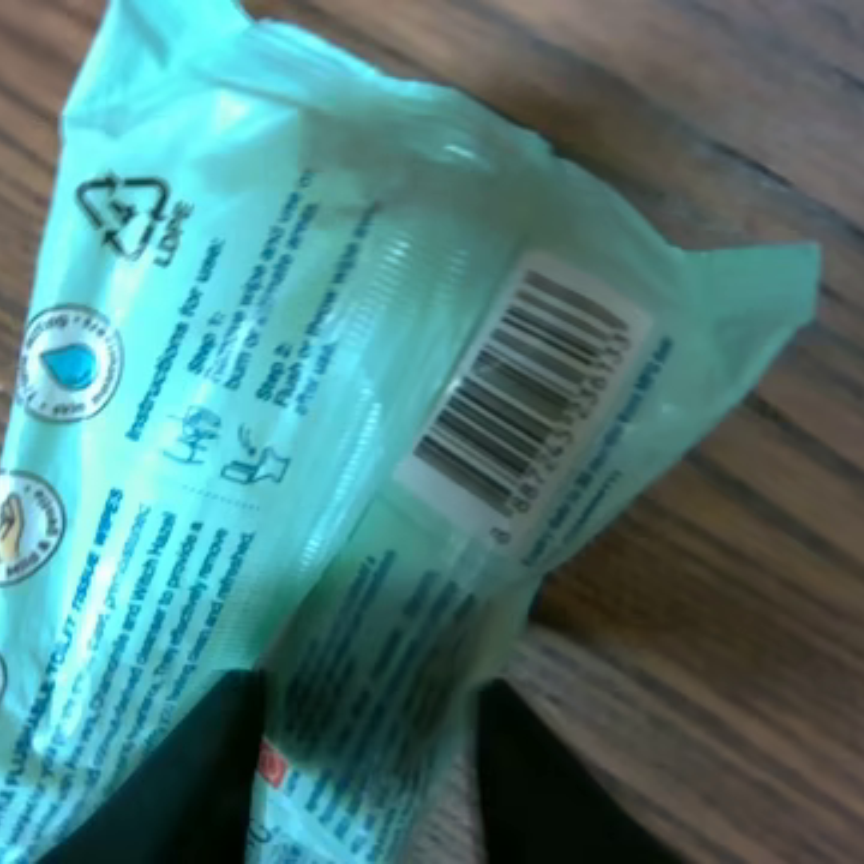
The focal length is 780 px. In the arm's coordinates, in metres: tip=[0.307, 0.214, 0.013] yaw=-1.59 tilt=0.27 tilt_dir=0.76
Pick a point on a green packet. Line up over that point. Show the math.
Green packet: pixel (382, 351)
Where the gripper would land: (366, 714)
Gap right in the picture ≈ 0.002 m
Gap up in the picture ≈ 0.045 m
Picture right, in the arm's axes = (cos(yaw), sin(yaw)) = (cos(-1.59), sin(-1.59)) = (-0.019, -1.000)
Picture up, in the arm's axes = (-sin(yaw), cos(yaw)) = (1.000, -0.019)
Move = gap right × picture right + gap up × picture up = 0.002 × (-0.019, -1.000) + 0.045 × (1.000, -0.019) = (0.045, -0.003) m
Target = tip + move = (0.307, 0.214) + (0.045, -0.003) = (0.352, 0.211) m
Distance to move = √(0.045² + (-0.003)²) = 0.045 m
Lined up before moving (within 0.02 m)? 0.045 ≥ 0.02, so no
